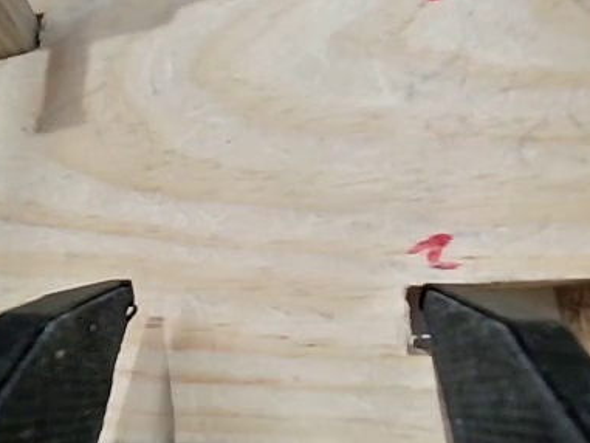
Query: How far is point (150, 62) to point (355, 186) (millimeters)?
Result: About 75mm apart.
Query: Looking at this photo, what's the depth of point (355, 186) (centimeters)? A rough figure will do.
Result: 12cm, roughly.
